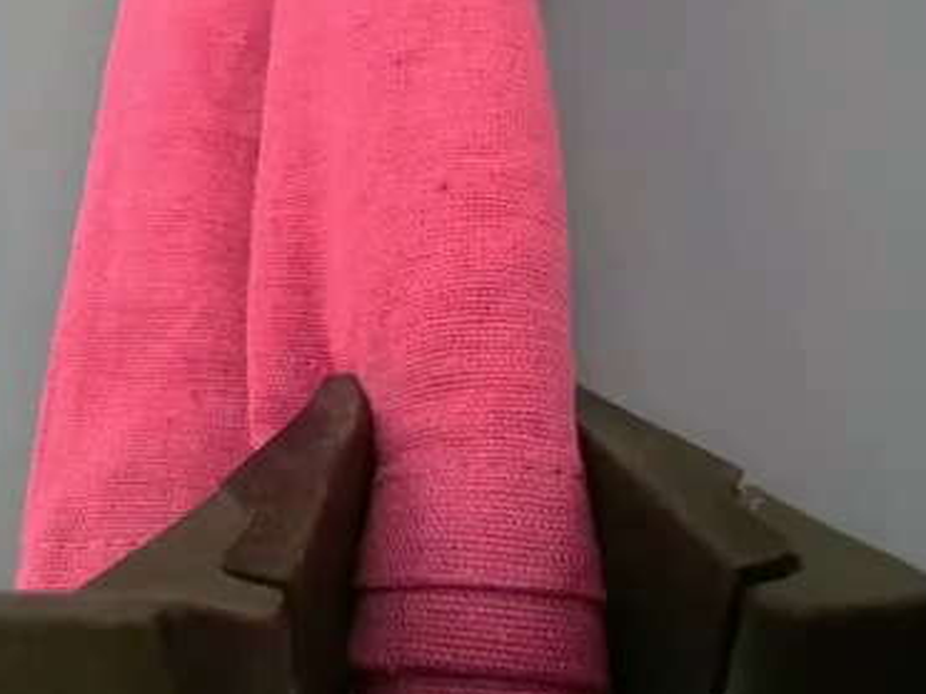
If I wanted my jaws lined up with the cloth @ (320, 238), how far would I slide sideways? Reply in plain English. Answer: 17 millimetres to the left to line up with the cloth @ (320, 238).
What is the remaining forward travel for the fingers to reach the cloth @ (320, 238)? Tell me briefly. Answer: Approximately 10 millimetres.
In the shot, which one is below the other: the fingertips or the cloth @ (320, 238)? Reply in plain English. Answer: In the shot, the fingertips are below the cloth @ (320, 238).
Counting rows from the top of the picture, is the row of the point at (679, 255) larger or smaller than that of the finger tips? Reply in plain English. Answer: The row number is smaller for the point at (679, 255).
